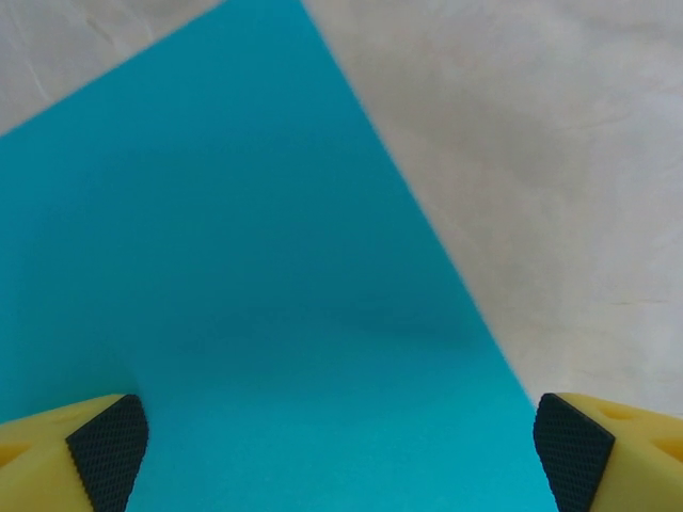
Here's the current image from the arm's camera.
The camera is separated from the teal sheet located at (247, 289) by 9 cm.
The distance between the lens and the spot at (190, 198) is 9 cm.
The distance from the camera to the spot at (249, 486) is 10 cm.
The distance from the camera to the spot at (294, 220) comes out to 9 cm.
The spot at (190, 198) lies at a distance from the teal sheet located at (247, 289) of about 2 cm.
As far as I can tell, the spot at (248, 59) is 9 cm from the camera.
The camera is separated from the spot at (619, 118) by 11 cm.
